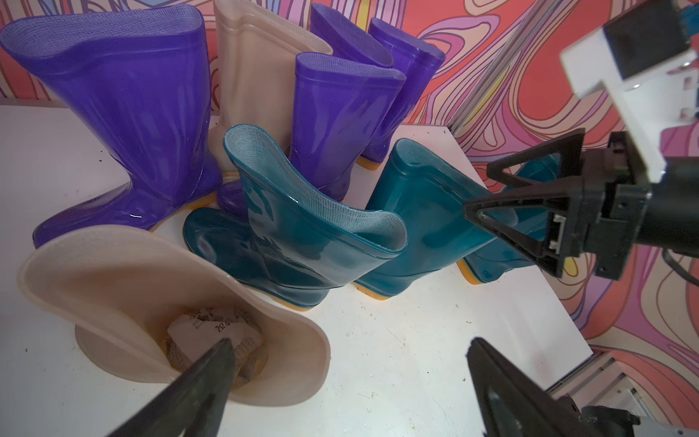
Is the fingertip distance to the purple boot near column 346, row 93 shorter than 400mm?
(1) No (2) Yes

2

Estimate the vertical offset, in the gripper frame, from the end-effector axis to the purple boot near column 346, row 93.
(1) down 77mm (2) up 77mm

2

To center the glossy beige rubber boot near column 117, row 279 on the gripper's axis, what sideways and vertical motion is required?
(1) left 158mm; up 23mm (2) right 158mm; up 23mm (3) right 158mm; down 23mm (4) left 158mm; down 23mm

4

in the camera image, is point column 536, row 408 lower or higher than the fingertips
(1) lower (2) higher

1

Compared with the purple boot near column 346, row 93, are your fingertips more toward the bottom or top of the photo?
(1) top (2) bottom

2

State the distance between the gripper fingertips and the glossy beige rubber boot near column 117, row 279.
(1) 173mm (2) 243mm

1

